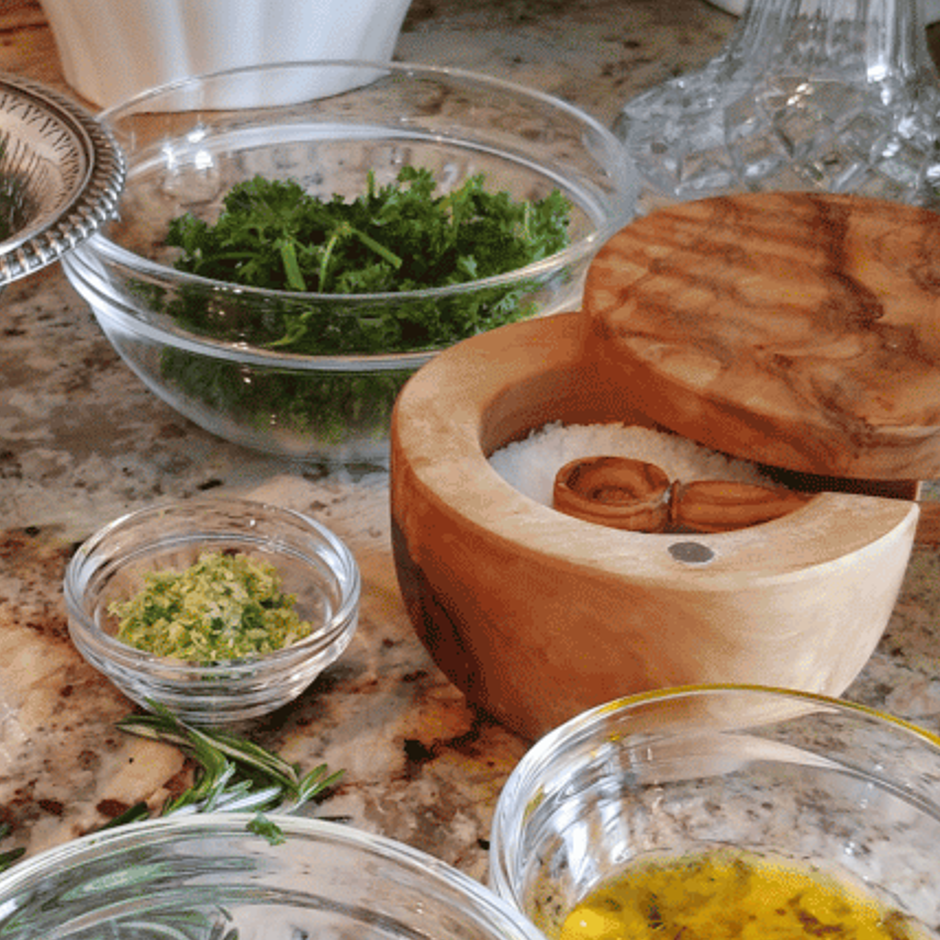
- What's the distance from my viewpoint to pixel 490,126?
A: 51.9 cm B: 34.2 cm C: 78.9 cm D: 22.5 cm
- C
- Find the depth of the clear glass bowl of parsley seen at 339,238.
A: 18.2 cm B: 70.1 cm C: 35.7 cm
- B
- pixel 840,82 or pixel 875,328 nearer to camera
A: pixel 875,328 B: pixel 840,82
- A
- How far are the clear glass bowl of parsley seen at 339,238 and pixel 490,126 from each other?
A: 46.3 cm B: 22.0 cm C: 10.4 cm D: 97.6 cm
- C
- What's the camera depth reading for pixel 286,115?
A: 154.2 cm B: 80.0 cm
- B
- How far is it from pixel 840,82 over to pixel 875,328?
A: 74.7 cm B: 41.9 cm C: 23.5 cm
- C
